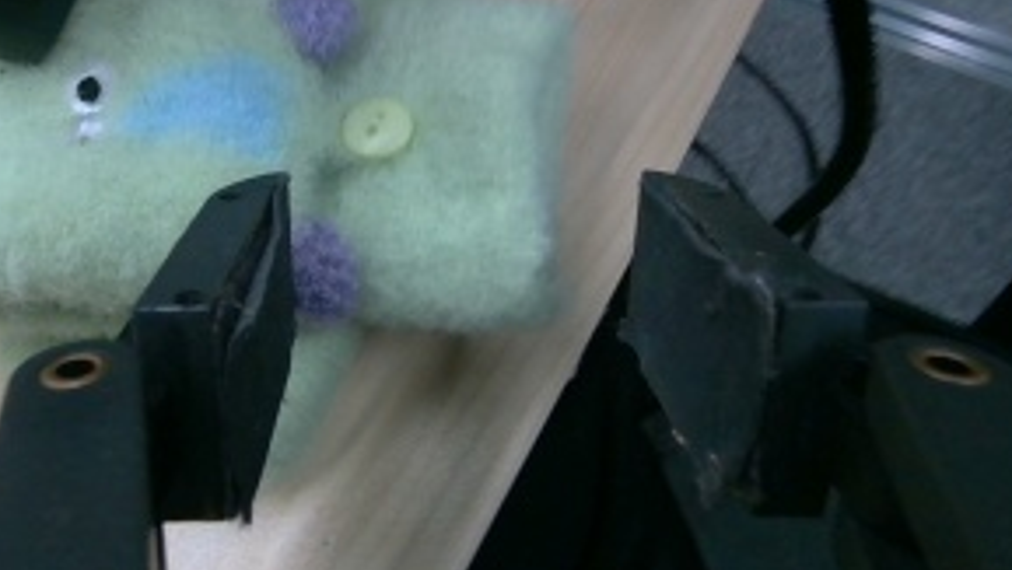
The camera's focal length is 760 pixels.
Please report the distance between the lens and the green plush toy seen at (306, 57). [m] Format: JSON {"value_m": 0.129}
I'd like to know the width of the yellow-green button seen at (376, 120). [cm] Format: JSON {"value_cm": 1.1}
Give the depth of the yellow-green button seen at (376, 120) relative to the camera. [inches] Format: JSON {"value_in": 5.2}
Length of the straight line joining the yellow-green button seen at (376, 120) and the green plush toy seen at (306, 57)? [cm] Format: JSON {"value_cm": 1.6}
